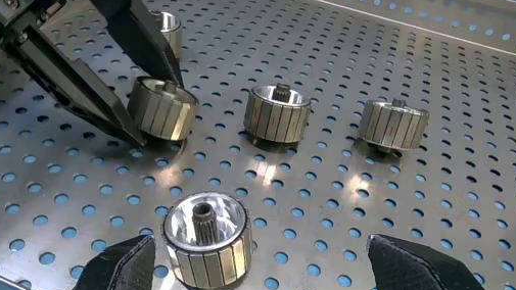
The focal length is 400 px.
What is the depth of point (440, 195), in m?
0.23
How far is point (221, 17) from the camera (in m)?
0.35
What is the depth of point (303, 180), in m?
0.22
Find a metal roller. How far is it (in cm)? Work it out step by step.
Location: (206, 230)
Endpoints: (207, 192), (207, 288)
Span in pixels = 288 − 192 = 96 px
True span ≈ 4.2 cm
Depth = focal length × true span ÷ span in pixels = 400 × 4.2 ÷ 96 = 17.5 cm
